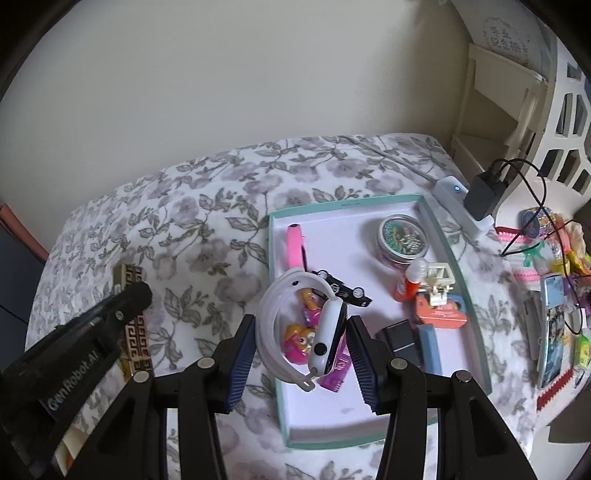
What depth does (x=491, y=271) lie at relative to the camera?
25.0 centimetres

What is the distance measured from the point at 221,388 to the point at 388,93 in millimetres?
570

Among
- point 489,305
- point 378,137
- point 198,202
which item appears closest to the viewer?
point 489,305

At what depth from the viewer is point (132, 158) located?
470 millimetres

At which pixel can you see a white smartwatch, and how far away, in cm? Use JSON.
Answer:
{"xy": [327, 339], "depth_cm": 9.4}

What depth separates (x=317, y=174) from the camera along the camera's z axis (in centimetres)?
38.8

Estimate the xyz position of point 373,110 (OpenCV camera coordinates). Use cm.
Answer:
(16.9, -34.3, 41.9)

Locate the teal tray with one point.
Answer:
(458,266)

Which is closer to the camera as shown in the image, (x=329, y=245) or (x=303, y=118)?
(x=329, y=245)

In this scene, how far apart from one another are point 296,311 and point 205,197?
285 millimetres

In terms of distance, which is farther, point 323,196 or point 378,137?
point 378,137

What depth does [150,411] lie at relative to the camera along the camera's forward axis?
48 millimetres

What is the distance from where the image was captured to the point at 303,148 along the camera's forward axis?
17.24 inches

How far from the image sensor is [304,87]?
38.1 centimetres

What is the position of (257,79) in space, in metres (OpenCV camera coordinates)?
(-0.088, -0.378, 0.361)

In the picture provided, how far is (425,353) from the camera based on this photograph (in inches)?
7.17

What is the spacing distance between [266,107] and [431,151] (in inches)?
14.91

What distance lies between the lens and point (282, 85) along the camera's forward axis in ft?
1.229

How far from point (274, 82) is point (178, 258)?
0.399 m
